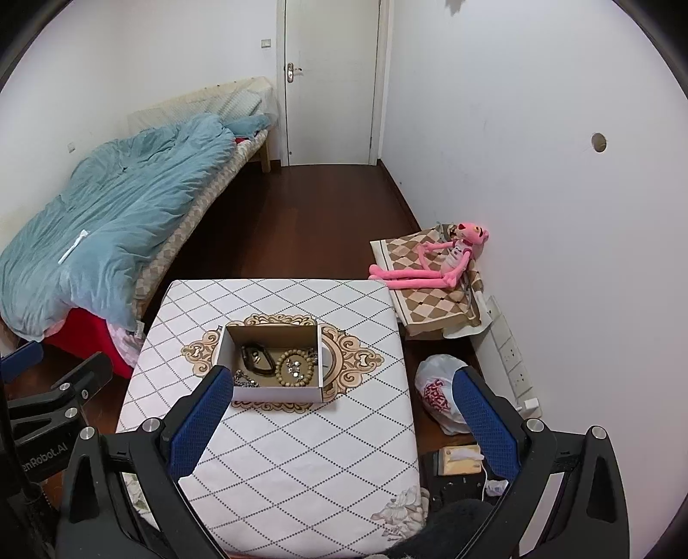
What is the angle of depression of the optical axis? ~44°.
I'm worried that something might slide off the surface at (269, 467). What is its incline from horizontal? ~0°.
